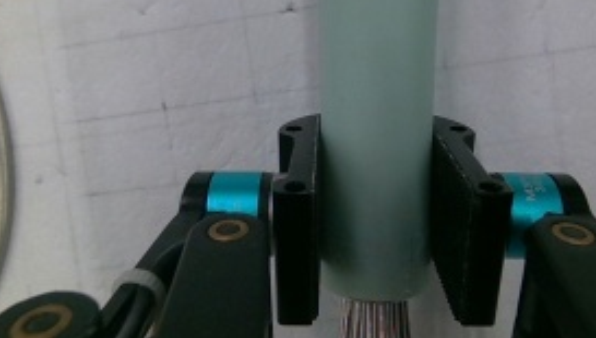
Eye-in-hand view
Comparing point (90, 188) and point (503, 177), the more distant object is point (90, 188).
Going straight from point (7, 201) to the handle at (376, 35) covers 10.7 cm.
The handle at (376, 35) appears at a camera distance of 8.1 cm.
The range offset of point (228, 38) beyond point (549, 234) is 5.2 cm.
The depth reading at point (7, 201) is 13.0 cm.
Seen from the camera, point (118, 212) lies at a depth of 12.7 cm.
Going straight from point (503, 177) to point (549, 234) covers 1.3 cm.
